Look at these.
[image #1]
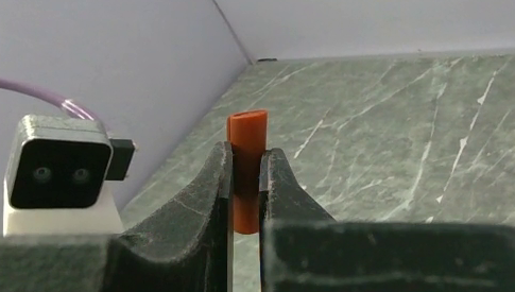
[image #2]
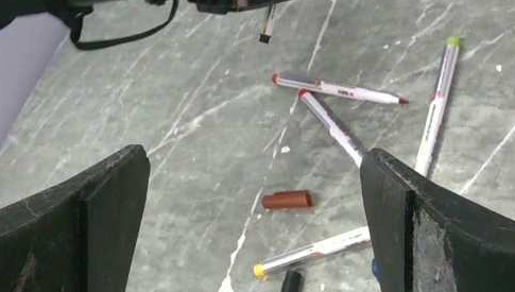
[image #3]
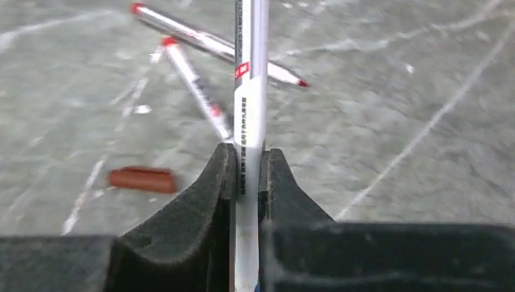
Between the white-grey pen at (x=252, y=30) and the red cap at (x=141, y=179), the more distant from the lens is the red cap.
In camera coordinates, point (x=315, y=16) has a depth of 309mm.
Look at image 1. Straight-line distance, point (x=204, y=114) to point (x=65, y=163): 699mm.
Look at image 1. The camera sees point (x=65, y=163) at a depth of 227mm.
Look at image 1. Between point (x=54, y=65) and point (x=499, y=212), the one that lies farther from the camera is point (x=54, y=65).
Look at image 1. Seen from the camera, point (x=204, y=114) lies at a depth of 922mm.
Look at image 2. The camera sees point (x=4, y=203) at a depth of 637mm.
